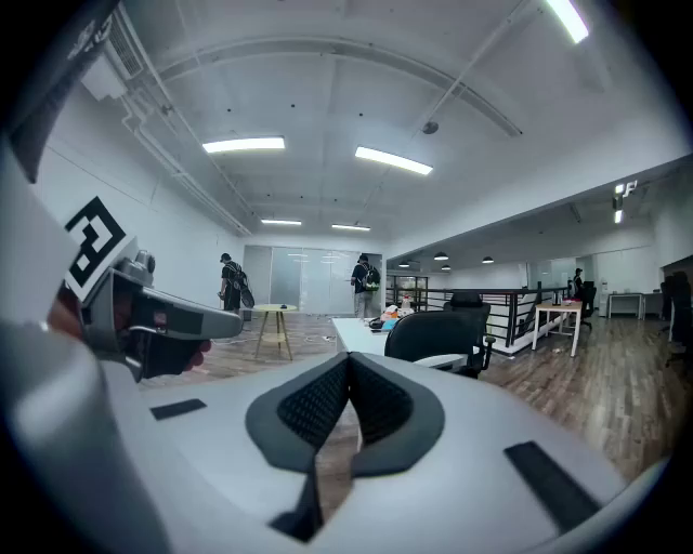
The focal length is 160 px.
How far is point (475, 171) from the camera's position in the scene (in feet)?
8.163

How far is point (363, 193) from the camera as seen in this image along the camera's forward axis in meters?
4.707

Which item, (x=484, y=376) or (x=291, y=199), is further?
(x=291, y=199)

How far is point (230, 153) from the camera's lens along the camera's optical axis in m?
2.744

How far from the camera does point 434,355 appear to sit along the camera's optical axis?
1.965 feet

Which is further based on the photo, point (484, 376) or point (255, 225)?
point (255, 225)

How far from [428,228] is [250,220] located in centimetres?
639.3

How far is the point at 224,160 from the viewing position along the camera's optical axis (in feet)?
9.667

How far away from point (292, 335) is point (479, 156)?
5243mm

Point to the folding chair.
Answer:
[433, 333]

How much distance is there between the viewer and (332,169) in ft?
12.019

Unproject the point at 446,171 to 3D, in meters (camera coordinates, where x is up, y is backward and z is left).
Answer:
(2.351, -3.081, -2.222)

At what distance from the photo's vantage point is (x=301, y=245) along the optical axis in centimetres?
602.0

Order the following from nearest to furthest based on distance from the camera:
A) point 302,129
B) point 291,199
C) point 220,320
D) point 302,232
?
point 220,320 → point 302,129 → point 291,199 → point 302,232

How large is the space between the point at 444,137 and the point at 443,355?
349.1 centimetres

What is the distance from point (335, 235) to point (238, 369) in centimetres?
538.9

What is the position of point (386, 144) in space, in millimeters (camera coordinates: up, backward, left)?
(2554, -2702, -715)

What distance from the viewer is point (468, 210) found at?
285.7 cm
